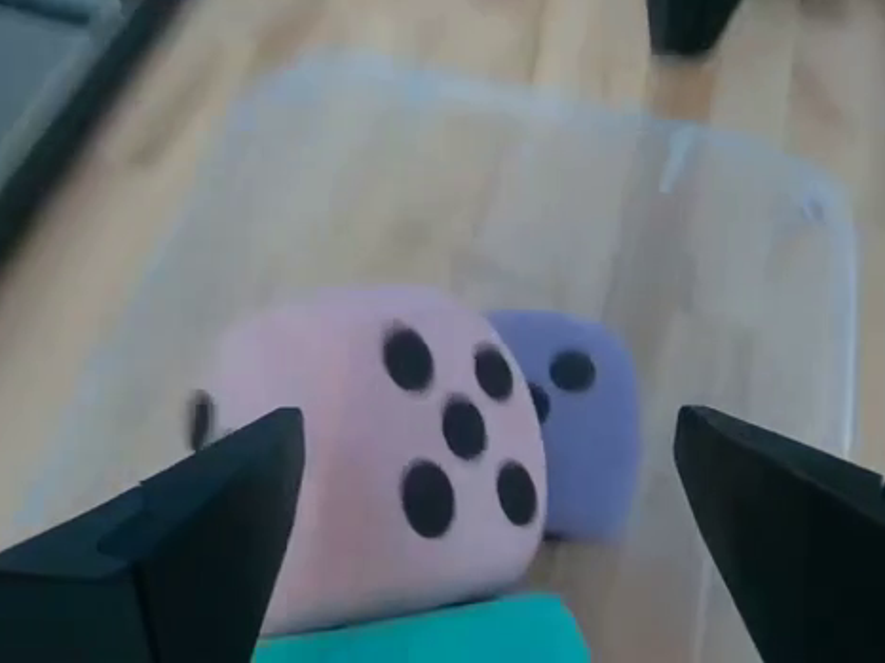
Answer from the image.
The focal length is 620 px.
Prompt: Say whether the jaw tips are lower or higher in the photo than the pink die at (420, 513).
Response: In the photo, the jaw tips appear higher than the pink die at (420, 513).

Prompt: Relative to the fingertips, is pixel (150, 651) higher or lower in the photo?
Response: Pixel (150, 651) is lower in the photo.

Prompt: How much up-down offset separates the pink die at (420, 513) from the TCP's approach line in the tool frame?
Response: Target offset 0.029 metres down.

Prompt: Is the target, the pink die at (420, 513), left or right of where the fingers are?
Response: Going by the photo, left.

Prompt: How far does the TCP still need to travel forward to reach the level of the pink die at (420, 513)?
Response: The pink die at (420, 513): 0.016 metres.

